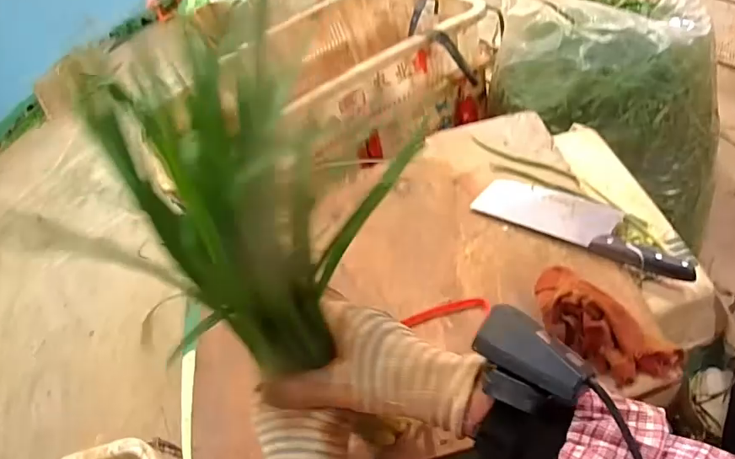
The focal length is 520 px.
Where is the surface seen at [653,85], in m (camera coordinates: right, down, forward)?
(0.448, -0.258, 0.742)

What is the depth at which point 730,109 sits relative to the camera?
50.05 inches

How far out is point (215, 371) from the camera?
595 millimetres

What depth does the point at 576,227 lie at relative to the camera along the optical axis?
22.42 inches

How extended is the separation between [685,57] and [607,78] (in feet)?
0.483

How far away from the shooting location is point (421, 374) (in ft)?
0.991

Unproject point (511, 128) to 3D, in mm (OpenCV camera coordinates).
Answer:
(207, -154, 744)

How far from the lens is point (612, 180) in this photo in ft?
2.070

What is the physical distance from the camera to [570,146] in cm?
70.4

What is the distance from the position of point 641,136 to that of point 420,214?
0.420 meters

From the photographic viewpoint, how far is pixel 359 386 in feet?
1.011

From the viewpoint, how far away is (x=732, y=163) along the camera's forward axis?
1.084m

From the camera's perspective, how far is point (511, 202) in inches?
24.79

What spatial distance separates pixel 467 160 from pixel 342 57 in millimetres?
705

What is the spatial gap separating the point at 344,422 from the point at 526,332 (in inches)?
5.96

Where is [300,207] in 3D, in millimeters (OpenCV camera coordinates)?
(-42, -14, 326)
